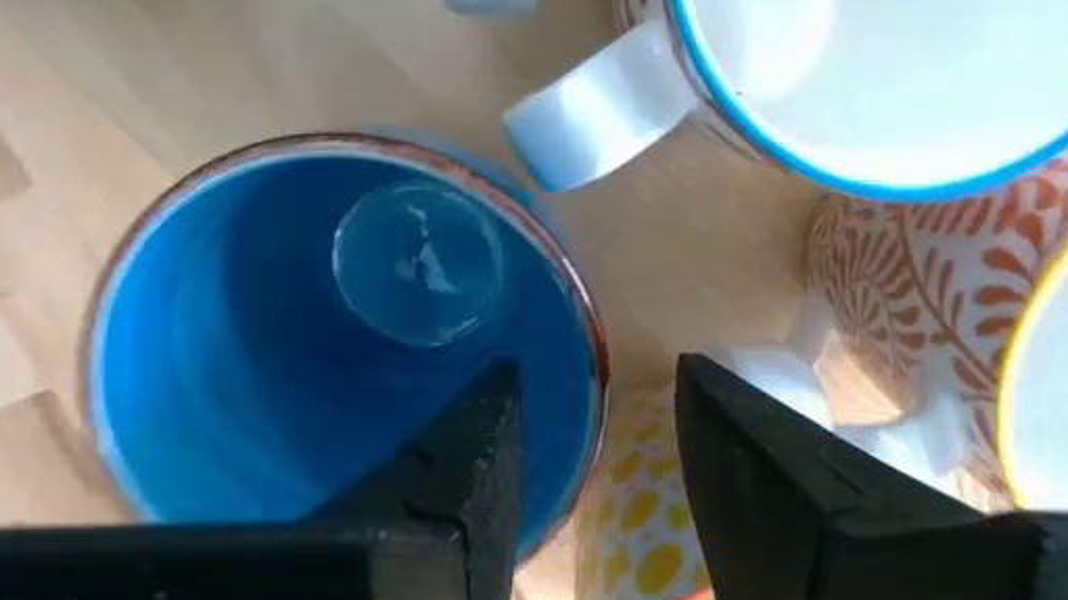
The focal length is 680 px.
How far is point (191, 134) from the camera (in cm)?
20.0
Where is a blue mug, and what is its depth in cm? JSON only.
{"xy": [345, 266], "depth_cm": 20.9}
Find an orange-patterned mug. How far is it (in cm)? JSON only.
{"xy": [1004, 300], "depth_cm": 11.8}
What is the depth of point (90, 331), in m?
0.107
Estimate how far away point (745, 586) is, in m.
0.078
